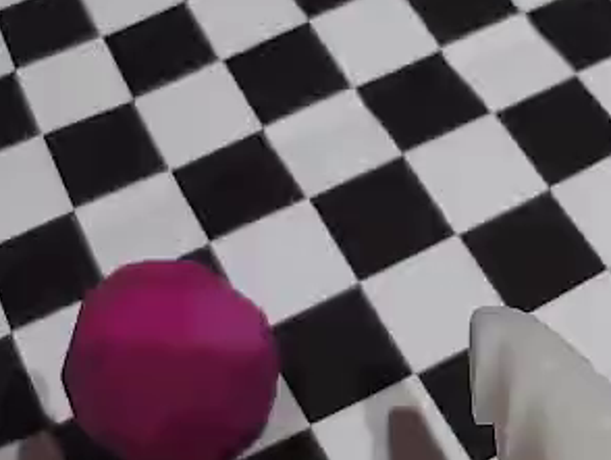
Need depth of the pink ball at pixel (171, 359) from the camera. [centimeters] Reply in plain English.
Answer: 16.8 cm.
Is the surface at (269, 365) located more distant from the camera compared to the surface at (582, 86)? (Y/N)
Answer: N.
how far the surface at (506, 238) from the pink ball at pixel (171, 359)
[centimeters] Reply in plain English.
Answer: approx 7.1 cm
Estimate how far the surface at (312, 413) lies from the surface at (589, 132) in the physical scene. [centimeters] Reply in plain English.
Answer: It comes to 7.8 cm.
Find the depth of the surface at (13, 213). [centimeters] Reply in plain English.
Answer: Approximately 21.8 cm.
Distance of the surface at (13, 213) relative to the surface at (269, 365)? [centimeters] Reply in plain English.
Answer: About 7.2 cm apart.
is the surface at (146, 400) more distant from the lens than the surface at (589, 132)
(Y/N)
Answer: N.
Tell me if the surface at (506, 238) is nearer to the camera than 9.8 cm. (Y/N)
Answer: N.
